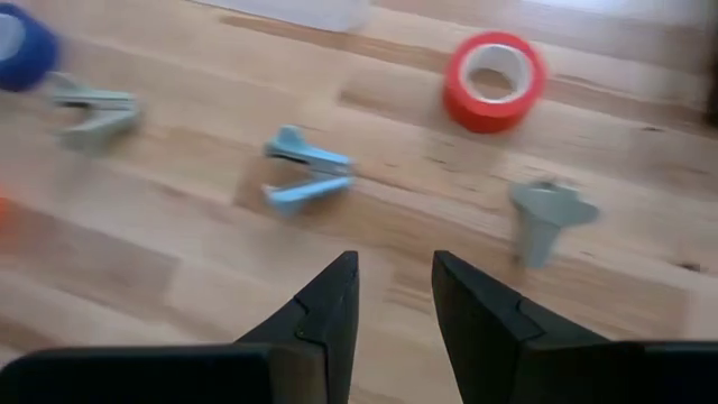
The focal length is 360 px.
> The surface at (567, 149) — depth? Write numbers in words.
twenty-four centimetres
> Which one is less deep in the scene, the surface at (172, 107) or the surface at (511, 49)?
the surface at (511, 49)
> So how far away from us is the surface at (360, 250) in this picture? Write numbers in words.
twenty-three centimetres
> Tell me how far into the scene the surface at (330, 45) sits, measured from the camera. Write numbers in words.
twenty-seven centimetres
